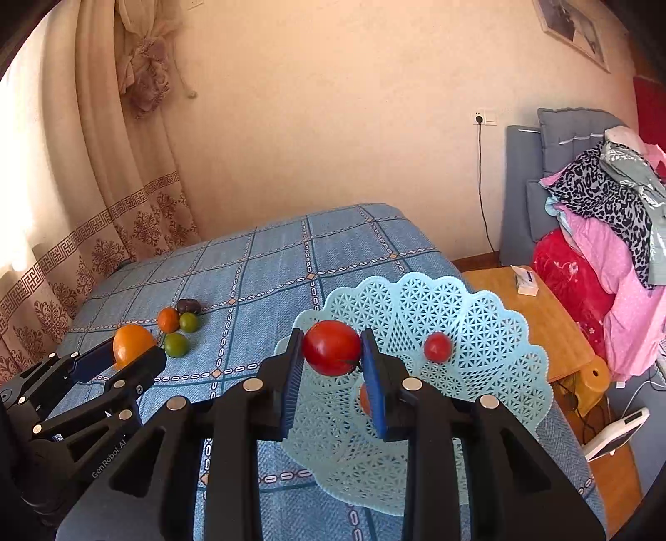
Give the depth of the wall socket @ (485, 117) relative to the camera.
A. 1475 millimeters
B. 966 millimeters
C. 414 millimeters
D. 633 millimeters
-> B
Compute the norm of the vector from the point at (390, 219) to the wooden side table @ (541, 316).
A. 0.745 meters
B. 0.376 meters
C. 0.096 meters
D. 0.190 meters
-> A
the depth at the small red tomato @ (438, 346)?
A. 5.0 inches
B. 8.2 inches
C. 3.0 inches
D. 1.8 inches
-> B
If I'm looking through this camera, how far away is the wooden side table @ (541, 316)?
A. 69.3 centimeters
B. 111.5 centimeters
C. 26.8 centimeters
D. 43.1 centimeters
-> A
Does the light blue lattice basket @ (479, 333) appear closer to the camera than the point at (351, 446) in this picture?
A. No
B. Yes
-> A
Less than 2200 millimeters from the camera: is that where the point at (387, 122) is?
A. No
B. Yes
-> B
